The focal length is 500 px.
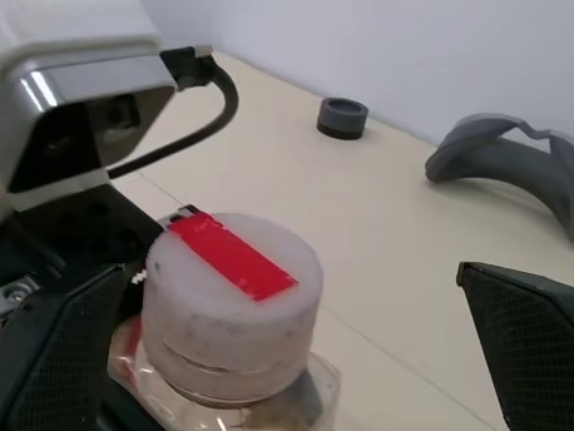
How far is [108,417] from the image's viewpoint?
4.14 inches

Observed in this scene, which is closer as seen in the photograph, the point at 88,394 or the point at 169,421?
the point at 88,394

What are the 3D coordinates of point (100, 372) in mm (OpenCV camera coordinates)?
(-32, 27, 82)

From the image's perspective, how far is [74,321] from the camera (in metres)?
0.07

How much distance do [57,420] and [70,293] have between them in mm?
19

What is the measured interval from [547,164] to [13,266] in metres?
0.50

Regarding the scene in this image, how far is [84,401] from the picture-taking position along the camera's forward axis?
2.95 inches

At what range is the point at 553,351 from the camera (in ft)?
0.25

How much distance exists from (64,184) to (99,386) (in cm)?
8.0

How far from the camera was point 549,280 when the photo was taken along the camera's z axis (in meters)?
0.09

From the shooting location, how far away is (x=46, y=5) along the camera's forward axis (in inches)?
4.17

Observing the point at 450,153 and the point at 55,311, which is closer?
the point at 55,311

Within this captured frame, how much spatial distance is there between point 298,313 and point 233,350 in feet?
0.05

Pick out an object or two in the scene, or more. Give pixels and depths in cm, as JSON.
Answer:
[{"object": "red-and-white cap", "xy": [231, 290], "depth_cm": 10.3}]

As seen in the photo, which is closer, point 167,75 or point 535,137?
point 167,75

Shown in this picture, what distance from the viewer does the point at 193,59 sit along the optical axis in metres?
0.15

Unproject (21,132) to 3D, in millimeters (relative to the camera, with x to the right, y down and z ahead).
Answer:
(-58, -18, 103)

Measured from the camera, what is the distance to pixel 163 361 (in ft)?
0.35
